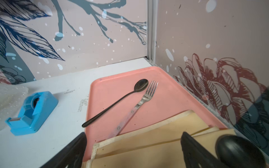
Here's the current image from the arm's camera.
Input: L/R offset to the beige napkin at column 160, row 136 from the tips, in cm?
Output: 5.0 cm right
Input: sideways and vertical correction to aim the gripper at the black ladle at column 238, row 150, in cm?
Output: 16.1 cm right; 6.2 cm down
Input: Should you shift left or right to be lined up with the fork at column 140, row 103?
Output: right
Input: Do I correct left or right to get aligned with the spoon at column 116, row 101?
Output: left
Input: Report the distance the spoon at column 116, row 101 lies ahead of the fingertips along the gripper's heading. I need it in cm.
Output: approx. 15.0 cm
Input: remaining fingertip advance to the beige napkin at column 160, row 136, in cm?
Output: approx. 5.7 cm
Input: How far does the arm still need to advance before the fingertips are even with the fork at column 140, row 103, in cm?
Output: approx. 14.1 cm
